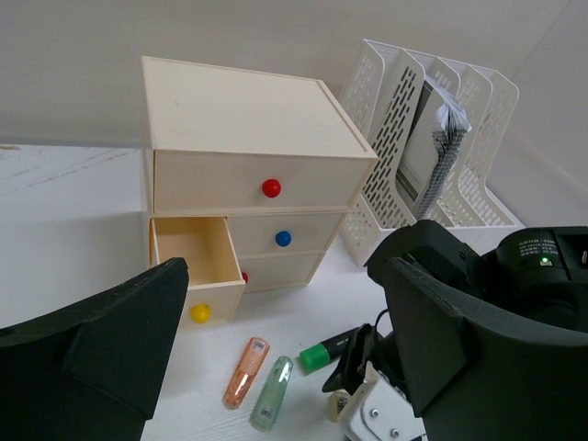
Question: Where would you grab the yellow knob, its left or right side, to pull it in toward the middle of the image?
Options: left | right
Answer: right

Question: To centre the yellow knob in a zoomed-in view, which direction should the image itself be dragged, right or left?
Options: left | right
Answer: right

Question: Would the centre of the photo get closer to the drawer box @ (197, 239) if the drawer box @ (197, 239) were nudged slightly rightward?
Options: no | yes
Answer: yes

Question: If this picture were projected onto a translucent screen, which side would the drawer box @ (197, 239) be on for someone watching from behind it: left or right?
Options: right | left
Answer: right

